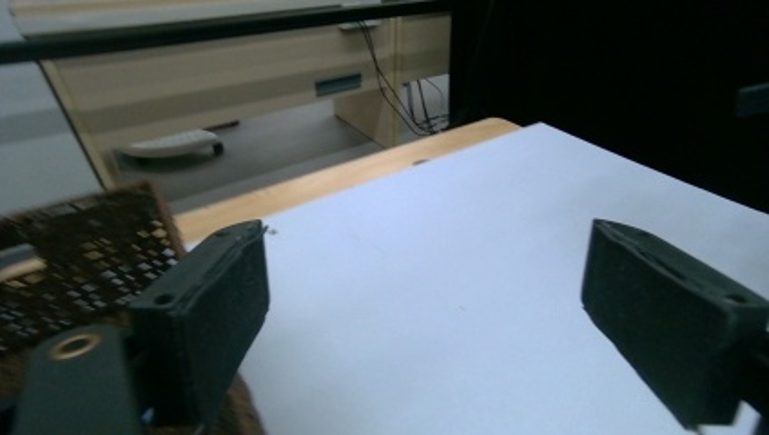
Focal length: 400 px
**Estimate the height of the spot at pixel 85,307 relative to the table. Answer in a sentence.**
Measured up from the table, the spot at pixel 85,307 is at 21 millimeters.

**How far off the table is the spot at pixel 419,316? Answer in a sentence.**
Relative to the table, the height of the spot at pixel 419,316 is 0 millimeters.

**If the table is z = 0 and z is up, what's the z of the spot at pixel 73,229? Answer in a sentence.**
Measured up from the table, the spot at pixel 73,229 is at 97 millimeters.

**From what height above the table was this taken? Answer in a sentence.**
The lens's height over the table is 282 millimeters.

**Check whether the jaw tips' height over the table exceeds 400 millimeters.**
nope

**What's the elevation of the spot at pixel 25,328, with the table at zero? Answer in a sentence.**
The spot at pixel 25,328 is 22 millimeters above the table.

